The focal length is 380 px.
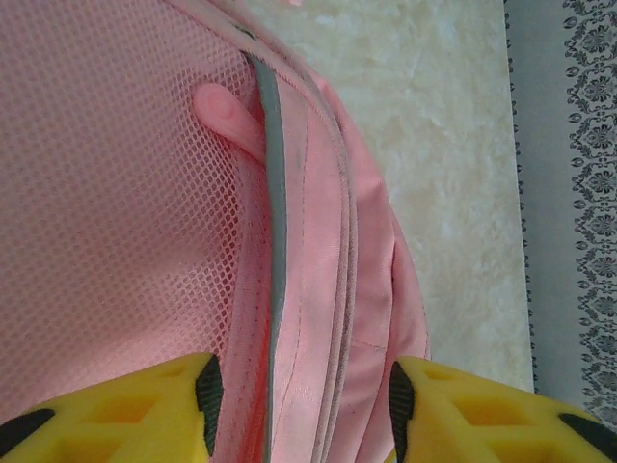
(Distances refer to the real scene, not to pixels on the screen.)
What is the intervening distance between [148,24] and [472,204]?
1.298ft

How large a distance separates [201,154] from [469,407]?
0.297 ft

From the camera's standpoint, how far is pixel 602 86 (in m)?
0.47

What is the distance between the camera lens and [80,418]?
62mm

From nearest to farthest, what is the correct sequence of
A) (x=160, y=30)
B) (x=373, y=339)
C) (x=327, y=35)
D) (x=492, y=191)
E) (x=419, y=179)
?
(x=160, y=30) < (x=373, y=339) < (x=327, y=35) < (x=419, y=179) < (x=492, y=191)

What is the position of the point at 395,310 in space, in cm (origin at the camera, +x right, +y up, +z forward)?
(4.8, -3.8, 19.2)

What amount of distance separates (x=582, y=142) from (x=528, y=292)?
9.58 inches

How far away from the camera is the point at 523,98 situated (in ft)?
1.78

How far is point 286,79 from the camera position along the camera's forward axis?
0.413 feet

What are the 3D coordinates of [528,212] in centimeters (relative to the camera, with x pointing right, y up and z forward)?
(34.9, 3.4, 57.8)

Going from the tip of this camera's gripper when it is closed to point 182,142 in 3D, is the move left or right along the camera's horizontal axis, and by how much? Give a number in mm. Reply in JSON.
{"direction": "left", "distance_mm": 34}

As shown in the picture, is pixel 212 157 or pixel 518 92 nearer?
pixel 212 157

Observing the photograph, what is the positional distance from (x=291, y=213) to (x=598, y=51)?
55.5 centimetres

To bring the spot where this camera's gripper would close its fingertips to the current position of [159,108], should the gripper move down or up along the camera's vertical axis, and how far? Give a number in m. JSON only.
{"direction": "up", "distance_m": 0.068}

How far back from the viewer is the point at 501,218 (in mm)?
468

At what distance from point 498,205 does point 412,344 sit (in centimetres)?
33.9

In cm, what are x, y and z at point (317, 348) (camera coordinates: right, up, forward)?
(0.6, -4.3, 14.2)

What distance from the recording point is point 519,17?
519 millimetres

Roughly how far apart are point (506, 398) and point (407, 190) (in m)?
0.29

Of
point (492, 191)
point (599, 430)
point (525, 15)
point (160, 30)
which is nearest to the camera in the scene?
point (599, 430)

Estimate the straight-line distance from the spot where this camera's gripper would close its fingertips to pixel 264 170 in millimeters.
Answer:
61

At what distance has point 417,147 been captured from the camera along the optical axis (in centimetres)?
35.1

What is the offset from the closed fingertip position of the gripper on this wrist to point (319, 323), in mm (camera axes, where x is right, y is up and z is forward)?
(6, 1, 49)

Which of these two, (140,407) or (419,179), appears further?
(419,179)

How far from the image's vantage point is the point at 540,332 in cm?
61.4

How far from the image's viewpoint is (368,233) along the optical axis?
0.19 m
